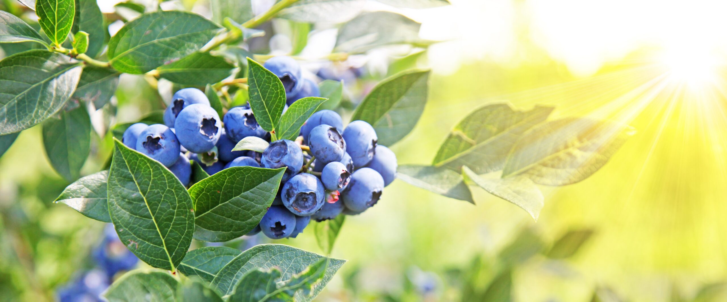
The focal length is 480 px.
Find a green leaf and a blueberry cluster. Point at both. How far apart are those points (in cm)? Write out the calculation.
Green leaf: at (149, 209), depth ≈ 13.5 cm
Blueberry cluster: at (306, 159), depth ≈ 16.8 cm
Gap in the image plane ≈ 4.2 cm
Depth gap = 16.8 − 13.5 = 3.3 cm
Distance = √(gap in the image plane² + depth gap²) = √(4.2² + 3.3²) = 5.3 cm
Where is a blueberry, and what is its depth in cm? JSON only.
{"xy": [198, 127], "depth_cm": 15.2}
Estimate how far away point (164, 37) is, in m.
0.168
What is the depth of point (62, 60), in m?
0.164
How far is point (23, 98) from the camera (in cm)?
15.6
